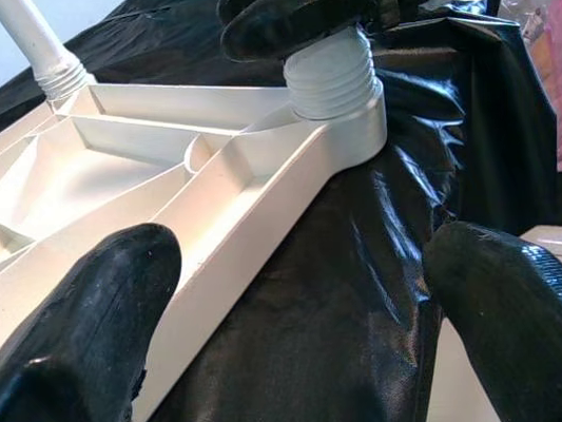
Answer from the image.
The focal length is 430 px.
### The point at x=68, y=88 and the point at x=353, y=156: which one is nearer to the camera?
the point at x=353, y=156

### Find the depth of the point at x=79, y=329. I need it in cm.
~6.1 centimeters

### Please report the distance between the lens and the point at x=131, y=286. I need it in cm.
~7.5 centimeters

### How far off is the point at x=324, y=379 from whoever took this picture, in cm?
~16.0 centimeters

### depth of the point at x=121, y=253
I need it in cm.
~7.7 centimeters

